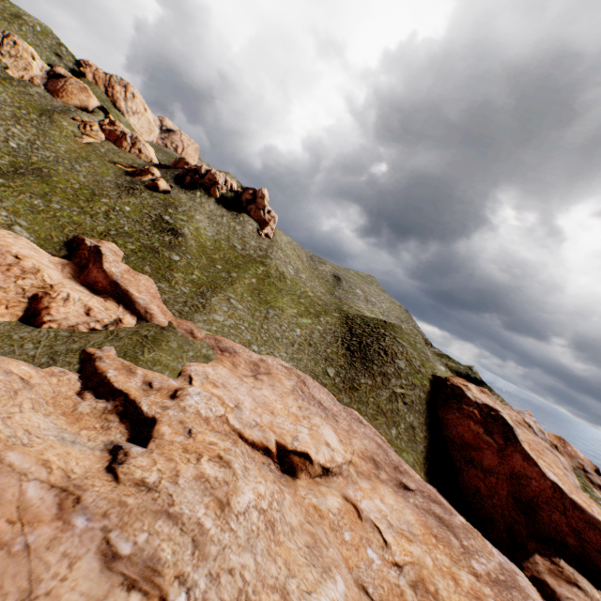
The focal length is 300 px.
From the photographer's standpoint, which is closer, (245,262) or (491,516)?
(491,516)

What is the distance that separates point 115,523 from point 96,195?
51124 mm

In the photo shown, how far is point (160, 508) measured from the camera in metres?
12.3

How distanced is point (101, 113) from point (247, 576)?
101280 mm

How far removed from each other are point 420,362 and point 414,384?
4697mm

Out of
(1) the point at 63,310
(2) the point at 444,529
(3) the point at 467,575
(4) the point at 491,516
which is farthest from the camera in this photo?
(4) the point at 491,516

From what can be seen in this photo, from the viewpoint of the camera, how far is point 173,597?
411 inches

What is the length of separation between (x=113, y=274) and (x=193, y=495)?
25.8 metres

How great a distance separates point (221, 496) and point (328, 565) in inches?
281

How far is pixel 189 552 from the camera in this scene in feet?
38.1

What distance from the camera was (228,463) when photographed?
52.0 ft

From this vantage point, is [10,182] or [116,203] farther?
[116,203]

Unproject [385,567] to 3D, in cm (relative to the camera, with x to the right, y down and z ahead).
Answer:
(488, 1535, 1727)

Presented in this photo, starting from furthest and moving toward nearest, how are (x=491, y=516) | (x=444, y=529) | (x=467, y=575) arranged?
(x=491, y=516), (x=444, y=529), (x=467, y=575)

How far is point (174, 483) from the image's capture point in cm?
1350

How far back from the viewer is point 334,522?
18.6m

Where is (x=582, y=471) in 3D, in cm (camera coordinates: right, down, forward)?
(3774, 2292, 4019)

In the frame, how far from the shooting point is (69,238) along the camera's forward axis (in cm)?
3719

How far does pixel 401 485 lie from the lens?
79.8ft

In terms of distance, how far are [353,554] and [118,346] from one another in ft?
75.3

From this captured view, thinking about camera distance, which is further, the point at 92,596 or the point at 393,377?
the point at 393,377

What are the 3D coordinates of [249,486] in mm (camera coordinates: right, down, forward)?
(-2609, 9503, 15320)

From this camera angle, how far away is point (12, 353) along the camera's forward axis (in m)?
21.8
